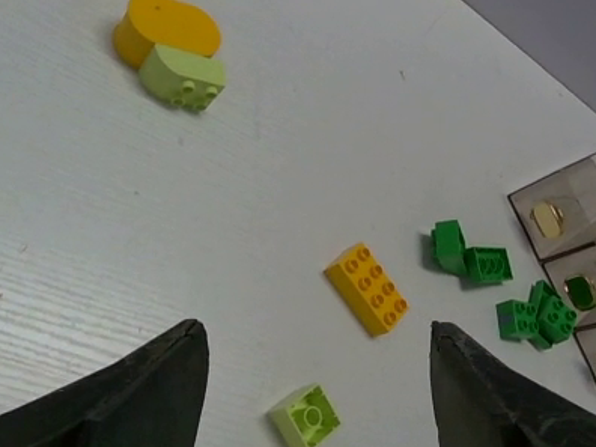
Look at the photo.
Edge to edge, the lime brick near (x=307, y=417) spans 3.9 centimetres.
The lime brick near (x=307, y=417) lies at roughly 37.8 centimetres from the camera.
